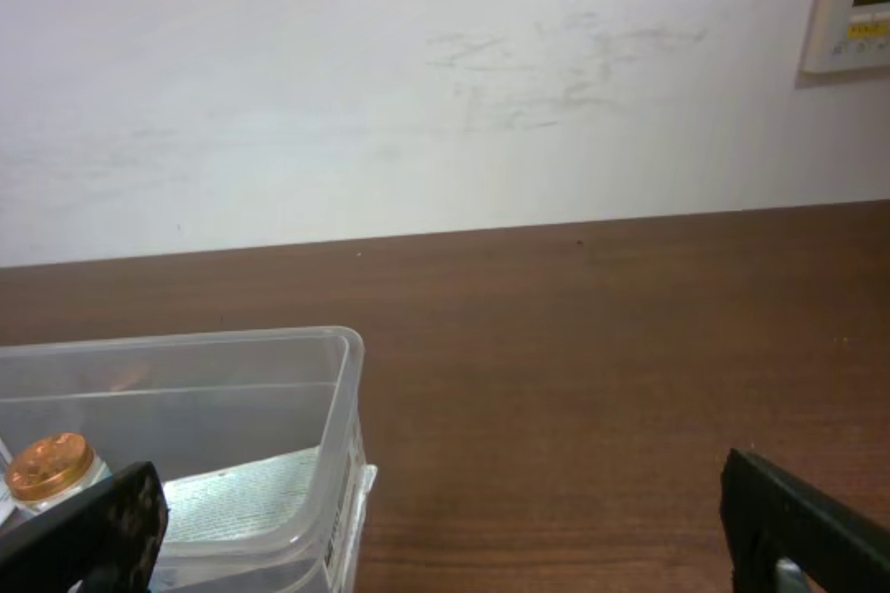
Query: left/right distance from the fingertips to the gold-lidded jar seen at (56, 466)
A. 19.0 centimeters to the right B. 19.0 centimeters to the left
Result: B.
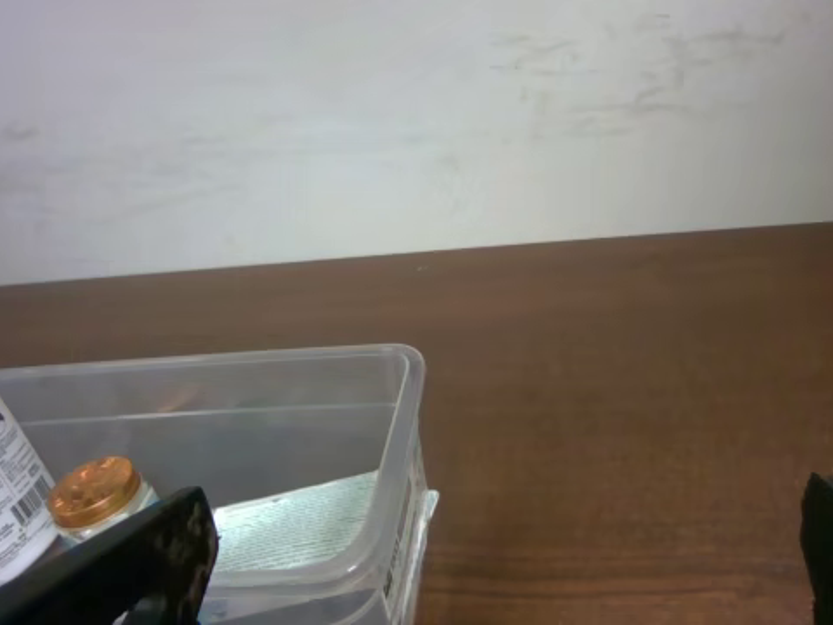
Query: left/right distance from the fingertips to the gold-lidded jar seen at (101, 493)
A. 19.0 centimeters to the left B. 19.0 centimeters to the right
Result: A.
